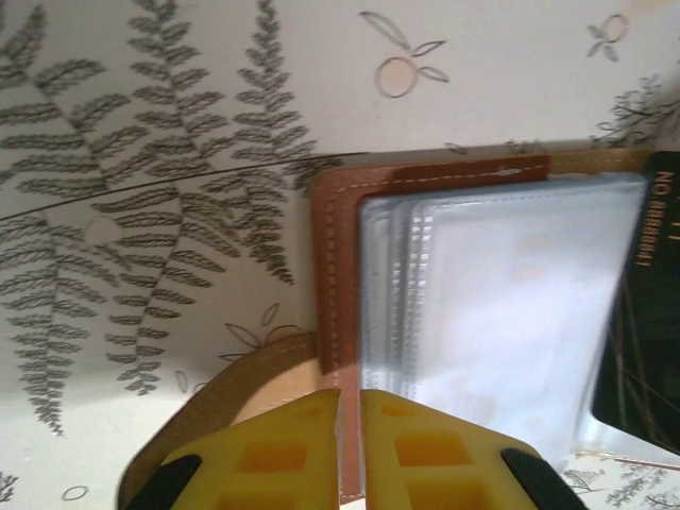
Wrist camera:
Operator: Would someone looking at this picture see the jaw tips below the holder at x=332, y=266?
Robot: Yes.
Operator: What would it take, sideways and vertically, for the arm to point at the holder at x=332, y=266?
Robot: 0.5 centimetres to the left and 2.8 centimetres up.
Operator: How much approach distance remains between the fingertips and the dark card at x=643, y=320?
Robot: Roughly 2.3 centimetres.
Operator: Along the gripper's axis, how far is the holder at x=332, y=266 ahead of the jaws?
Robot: It's 1.5 centimetres.
